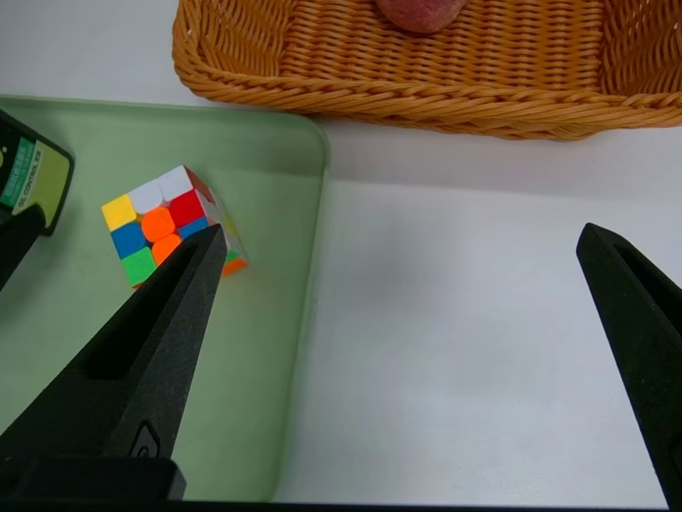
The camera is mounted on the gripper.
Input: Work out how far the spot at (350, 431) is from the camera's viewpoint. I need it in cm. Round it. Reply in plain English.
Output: 28 cm.
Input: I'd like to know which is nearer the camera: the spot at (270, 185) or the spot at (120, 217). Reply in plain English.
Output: The spot at (120, 217) is nearer.
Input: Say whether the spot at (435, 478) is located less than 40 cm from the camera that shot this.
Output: yes
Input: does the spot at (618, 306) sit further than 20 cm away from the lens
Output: no
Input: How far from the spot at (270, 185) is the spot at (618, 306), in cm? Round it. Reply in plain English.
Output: I'd say 26 cm.
